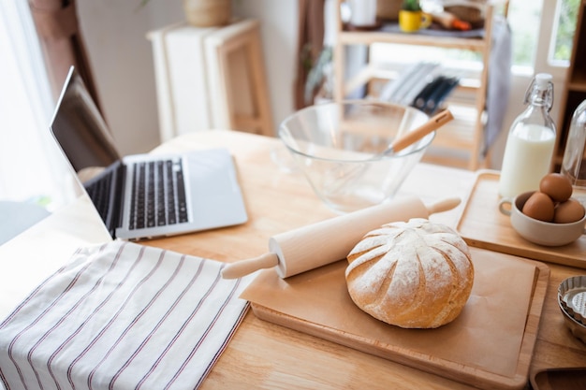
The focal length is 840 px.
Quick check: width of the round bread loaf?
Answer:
Approx. 0.17m.
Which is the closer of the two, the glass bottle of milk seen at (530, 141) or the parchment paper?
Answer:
The parchment paper.
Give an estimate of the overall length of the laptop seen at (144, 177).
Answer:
Approx. 0.37m.
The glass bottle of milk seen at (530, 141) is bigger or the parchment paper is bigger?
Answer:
The parchment paper.
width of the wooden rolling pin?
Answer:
Approx. 0.06m.
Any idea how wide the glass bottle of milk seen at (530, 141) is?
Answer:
Approx. 0.07m.
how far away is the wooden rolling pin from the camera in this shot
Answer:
Approx. 1.24m.
